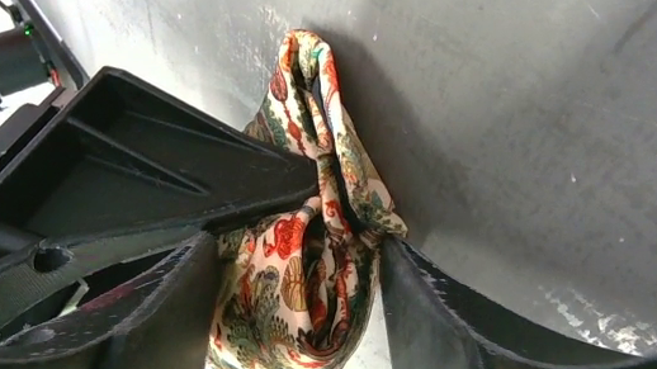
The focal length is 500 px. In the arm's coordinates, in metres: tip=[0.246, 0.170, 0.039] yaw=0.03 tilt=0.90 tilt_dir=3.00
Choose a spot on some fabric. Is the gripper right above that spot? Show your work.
Fabric: pixel (301, 277)
Spot straight below the gripper: (298, 244)
Error right in the picture ≈ 0.014 m
Error up in the picture ≈ 0.007 m, ignoring height (the point only appears below the landing spot because of the viewpoint)
Picture right, in the arm's axes = (cos(yaw), sin(yaw)) = (cos(0.03), sin(0.03)) = (1.000, 0.030)
Picture up, in the arm's axes = (-sin(yaw), cos(yaw)) = (-0.030, 1.000)
Move = error right × picture right + error up × picture up = 0.014 × (1.000, 0.030) + 0.007 × (-0.030, 1.000) = (0.014, 0.007) m
Goal = tip + move = (0.246, 0.170) + (0.014, 0.007) = (0.260, 0.177) m
Distance to move = √(0.014² + 0.007²) = 0.016 m
Lined up (within 0.02 m)? 0.016 < 0.02, so yes
